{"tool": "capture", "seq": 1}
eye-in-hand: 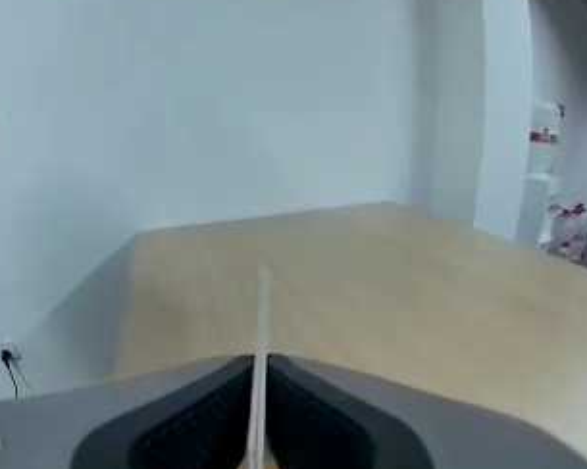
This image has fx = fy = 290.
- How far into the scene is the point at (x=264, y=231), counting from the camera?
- 88.9 cm.
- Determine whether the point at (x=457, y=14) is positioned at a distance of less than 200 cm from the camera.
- Yes.
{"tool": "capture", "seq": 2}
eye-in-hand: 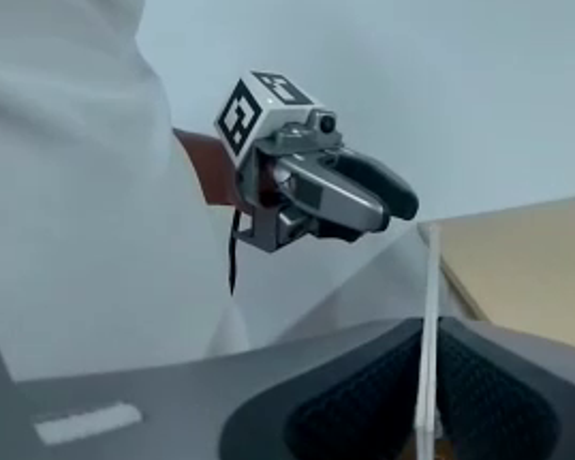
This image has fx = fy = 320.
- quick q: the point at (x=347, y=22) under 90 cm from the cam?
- Yes.
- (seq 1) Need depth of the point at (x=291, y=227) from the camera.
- 92.4 cm.
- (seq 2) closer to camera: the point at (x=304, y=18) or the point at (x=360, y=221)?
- The point at (x=360, y=221).
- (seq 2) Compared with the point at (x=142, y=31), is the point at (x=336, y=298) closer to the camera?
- No.
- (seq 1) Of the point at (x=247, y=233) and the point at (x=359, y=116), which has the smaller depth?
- The point at (x=247, y=233).
